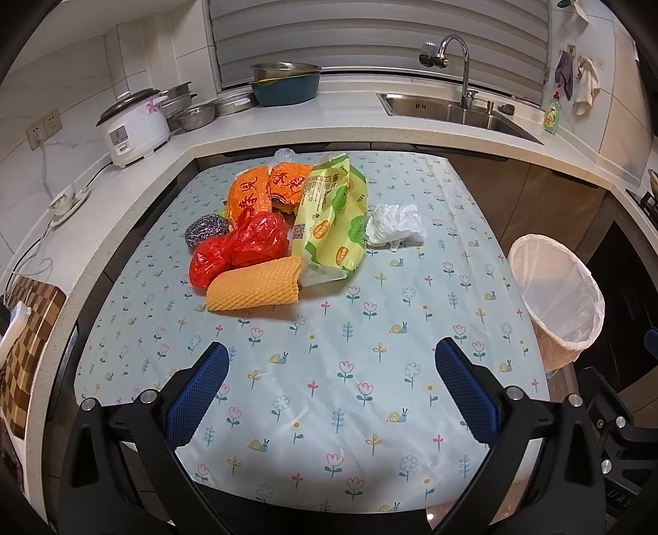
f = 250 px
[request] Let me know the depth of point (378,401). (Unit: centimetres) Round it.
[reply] 22 centimetres
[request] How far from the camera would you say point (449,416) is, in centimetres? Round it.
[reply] 20 centimetres
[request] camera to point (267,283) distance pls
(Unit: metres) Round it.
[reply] 0.27 metres
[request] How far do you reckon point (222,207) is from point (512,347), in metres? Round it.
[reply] 0.54 metres
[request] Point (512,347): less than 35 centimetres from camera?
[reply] yep
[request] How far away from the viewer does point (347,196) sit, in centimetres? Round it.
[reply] 31 centimetres
